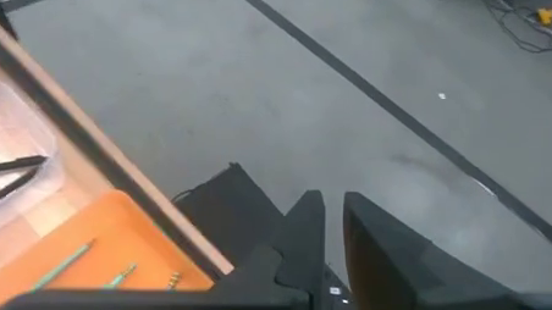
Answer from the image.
Q1. What's the depth of the teal pencil located at (58, 272) in this frame (inches)? Leave out the unit.
A1. 17.4

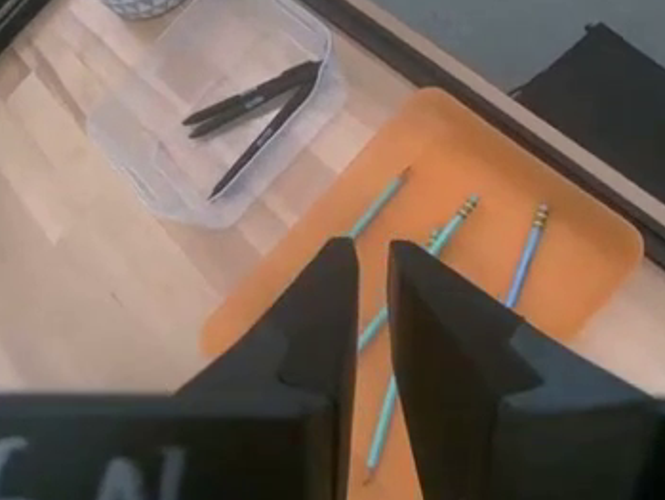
Q2. What's the depth of the orange tray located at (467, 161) in this frame (inches)? Leave out the unit.
A2. 18.6

